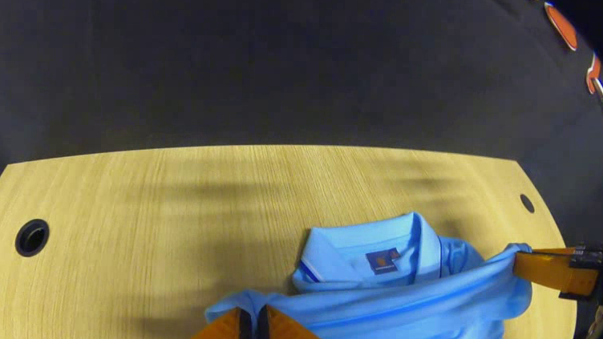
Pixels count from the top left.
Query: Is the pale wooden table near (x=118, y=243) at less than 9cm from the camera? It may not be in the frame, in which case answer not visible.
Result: nope
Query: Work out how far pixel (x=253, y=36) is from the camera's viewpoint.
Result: 21.2cm
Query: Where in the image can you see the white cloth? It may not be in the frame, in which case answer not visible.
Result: not visible
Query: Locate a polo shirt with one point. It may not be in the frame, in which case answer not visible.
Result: (x=407, y=315)
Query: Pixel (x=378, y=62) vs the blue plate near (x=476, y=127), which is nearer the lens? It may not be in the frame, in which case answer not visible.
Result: not visible
